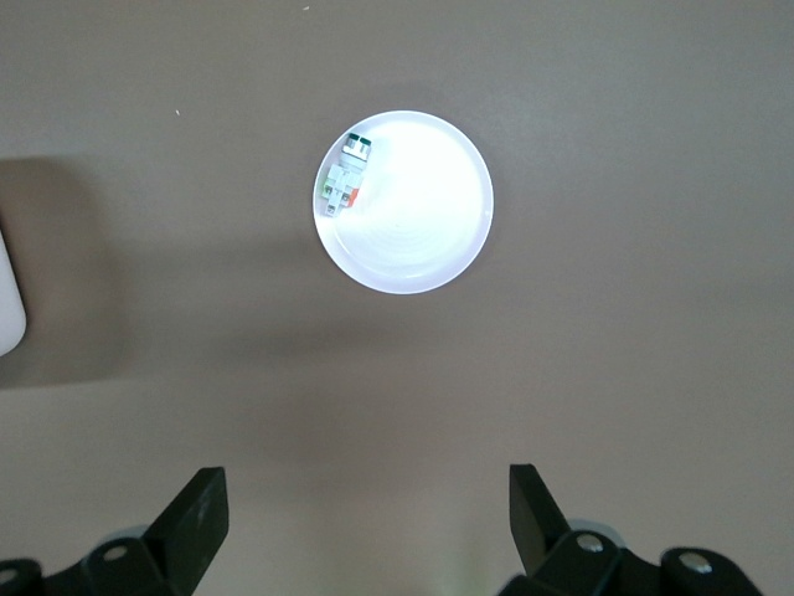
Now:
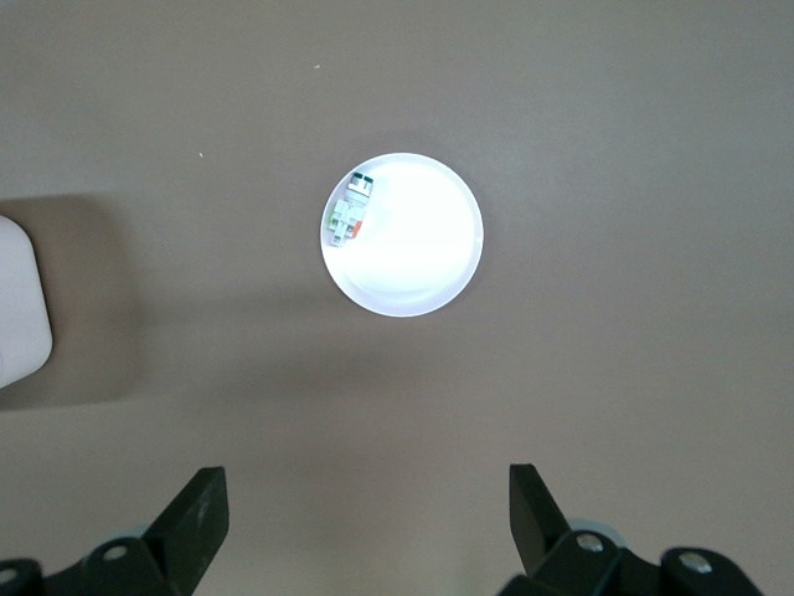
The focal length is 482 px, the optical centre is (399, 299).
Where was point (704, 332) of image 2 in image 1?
[730, 310]
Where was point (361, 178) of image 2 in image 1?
[357, 139]
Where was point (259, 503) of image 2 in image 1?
[254, 485]
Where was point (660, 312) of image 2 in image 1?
[684, 289]
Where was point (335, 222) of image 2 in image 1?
[329, 190]
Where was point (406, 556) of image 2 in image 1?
[406, 538]
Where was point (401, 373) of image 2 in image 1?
[402, 353]
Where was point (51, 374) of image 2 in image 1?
[28, 353]
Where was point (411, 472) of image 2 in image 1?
[412, 455]
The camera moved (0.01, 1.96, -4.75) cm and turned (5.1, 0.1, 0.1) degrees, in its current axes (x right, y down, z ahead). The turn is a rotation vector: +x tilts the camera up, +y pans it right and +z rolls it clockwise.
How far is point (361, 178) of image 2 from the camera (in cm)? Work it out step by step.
Same point in image 1: (357, 139)
Lens distortion: small
With the camera's turn undone = (357, 139) rotated by (-5.1, -0.1, -0.1) degrees = (357, 185)
Parallax in y = 185 - 178 = 7 px, too small to triangulate
Estimated depth ≈ 52.6 cm
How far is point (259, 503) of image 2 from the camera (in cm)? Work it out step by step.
Same point in image 1: (254, 485)
Lens distortion: small
With the camera's turn undone = (254, 485) rotated by (-5.1, -0.1, -0.1) degrees = (248, 537)
Parallax in y = 537 - 503 = 34 px
Pixels from centre = 537 - 299 = 238 px
Depth = (focal length × move down - pixels from centre × move ahead) / parallax = (482 × 1.96 - 238 × (-4.75)) / 34 = (944.72 - (-1130.5)) / 34 = 2075.22 / 34 = 61.0 cm
